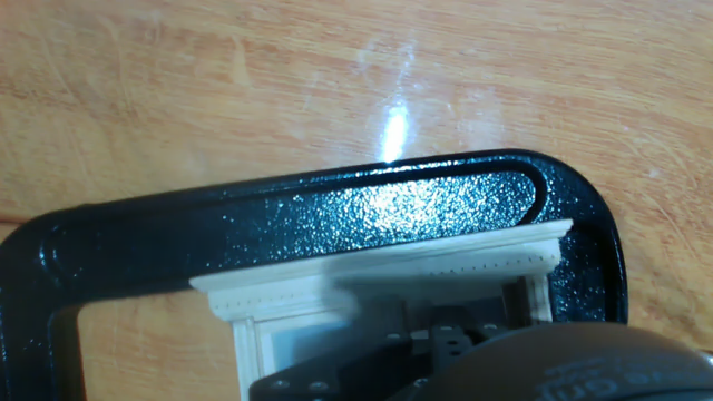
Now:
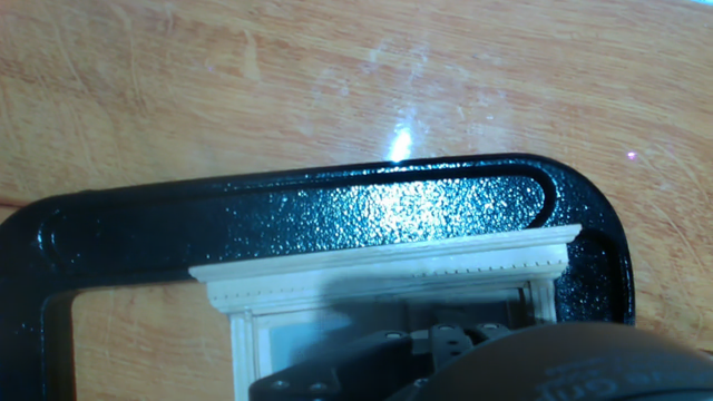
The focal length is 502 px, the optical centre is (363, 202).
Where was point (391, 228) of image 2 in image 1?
[386, 229]
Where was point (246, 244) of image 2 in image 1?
[245, 251]
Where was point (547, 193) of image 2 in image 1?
[538, 187]
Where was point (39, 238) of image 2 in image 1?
[41, 255]
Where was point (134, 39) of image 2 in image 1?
[122, 50]
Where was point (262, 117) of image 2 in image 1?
[254, 123]
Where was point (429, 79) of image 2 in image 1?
[418, 78]
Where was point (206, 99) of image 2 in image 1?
[197, 108]
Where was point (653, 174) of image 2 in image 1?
[642, 162]
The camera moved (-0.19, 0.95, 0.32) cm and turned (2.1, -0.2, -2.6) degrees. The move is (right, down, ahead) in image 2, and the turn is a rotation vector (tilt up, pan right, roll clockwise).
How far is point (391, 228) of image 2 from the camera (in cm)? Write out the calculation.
Match in image 1: (386, 229)
Lens distortion: small
Without the rotation = (386, 229) rotated by (-2.1, 0.2, 2.6) degrees = (386, 249)
Parallax in y = 249 − 228 = 21 px
Pixels from centre = 249 − 202 = 47 px
Depth = (focal length × move down − pixels from centre × move ahead) / parallax = (502 × 0.95 − 47 × 0.32) / 21 = (476.9 − 15.04) / 21 = 461.86 / 21 = 22.0 cm
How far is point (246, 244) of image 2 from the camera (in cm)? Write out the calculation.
Match in image 1: (245, 251)
Lens distortion: small
Without the rotation = (245, 251) rotated by (-2.1, 0.2, 2.6) degrees = (244, 264)
Parallax in y = 264 − 244 = 20 px
Pixels from centre = 264 − 202 = 62 px
Depth = (focal length × move down − pixels from centre × move ahead) / parallax = (502 × 0.95 − 62 × 0.32) / 20 = (476.9 − 19.84) / 20 = 457.06 / 20 = 22.9 cm
